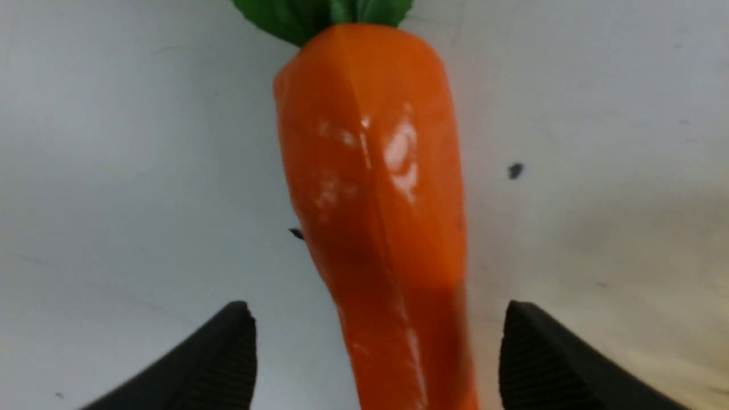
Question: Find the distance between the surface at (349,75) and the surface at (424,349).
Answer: 2.4 inches

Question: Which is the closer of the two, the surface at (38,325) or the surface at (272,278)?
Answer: the surface at (272,278)

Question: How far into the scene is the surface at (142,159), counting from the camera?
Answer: 6.2 inches

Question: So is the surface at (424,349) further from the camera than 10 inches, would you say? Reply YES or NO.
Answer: NO

